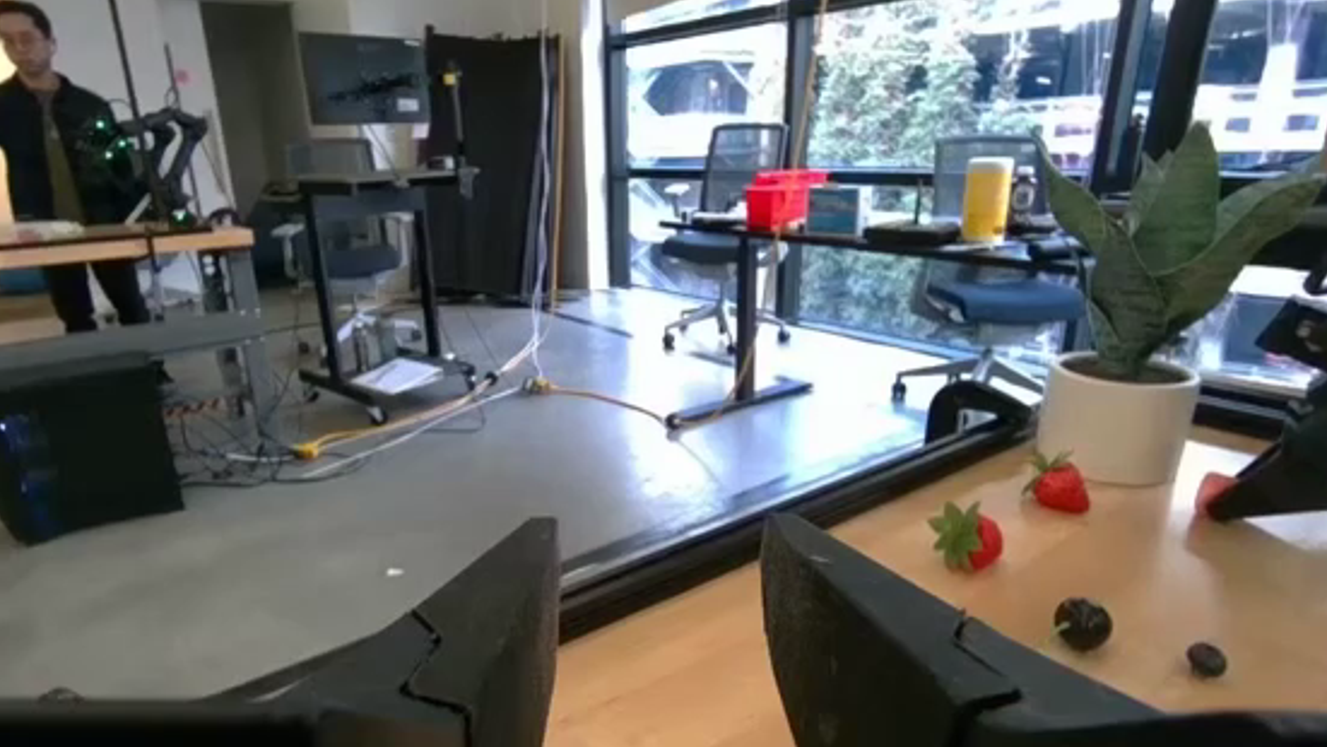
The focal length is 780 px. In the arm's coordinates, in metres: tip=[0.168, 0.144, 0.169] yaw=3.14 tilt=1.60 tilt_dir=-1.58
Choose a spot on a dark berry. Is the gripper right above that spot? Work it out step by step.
Dark berry: pixel (1082, 620)
Spot straight below the gripper: below the image
Error right in the image ≈ 0.231 m
Error up in the image ≈ 0.236 m
Image right, in the arm's axes = (cos(yaw), sin(yaw)) = (cos(3.14), sin(3.14)) = (-1.000, 0.002)
Image up, in the arm's axes = (-sin(yaw), cos(yaw)) = (-0.002, -1.000)
Move = error right × image right + error up × image up = 0.231 × (-1.000, 0.002) + 0.236 × (-0.002, -1.000) = (-0.231, -0.236) m
New position = tip + move = (0.168, 0.144) + (-0.231, -0.236) = (-0.063, -0.092) m
Distance to move = √((-0.231)² + (-0.236)²) = 0.330 m
Lined up (within 0.02 m)? 0.330 ≥ 0.02, so no
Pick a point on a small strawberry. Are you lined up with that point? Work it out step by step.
Small strawberry: pixel (969, 543)
Spot straight below the gripper: below the image
Error right in the image ≈ 0.205 m
Error up in the image ≈ 0.306 m
Image right, in the arm's axes = (cos(yaw), sin(yaw)) = (cos(3.14), sin(3.14)) = (-1.000, 0.002)
Image up, in the arm's axes = (-sin(yaw), cos(yaw)) = (-0.002, -1.000)
Move = error right × image right + error up × image up = 0.205 × (-1.000, 0.002) + 0.306 × (-0.002, -1.000) = (-0.206, -0.306) m
New position = tip + move = (0.168, 0.144) + (-0.206, -0.306) = (-0.038, -0.162) m
Distance to move = √((-0.206)² + (-0.306)²) = 0.369 m
Lined up (within 0.02 m)? 0.369 ≥ 0.02, so no
